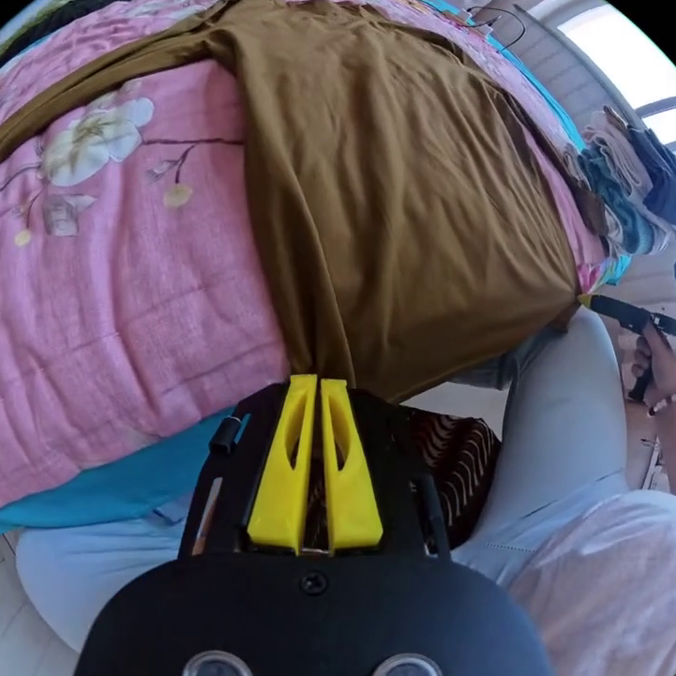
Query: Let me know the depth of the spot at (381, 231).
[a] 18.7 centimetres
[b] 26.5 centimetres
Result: [a] 18.7 centimetres
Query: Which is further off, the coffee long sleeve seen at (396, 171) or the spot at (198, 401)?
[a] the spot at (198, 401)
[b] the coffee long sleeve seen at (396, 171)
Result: [b] the coffee long sleeve seen at (396, 171)
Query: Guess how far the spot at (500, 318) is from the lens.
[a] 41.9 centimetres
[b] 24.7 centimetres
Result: [b] 24.7 centimetres
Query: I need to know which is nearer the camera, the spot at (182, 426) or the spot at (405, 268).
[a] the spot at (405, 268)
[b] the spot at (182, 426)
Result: [b] the spot at (182, 426)
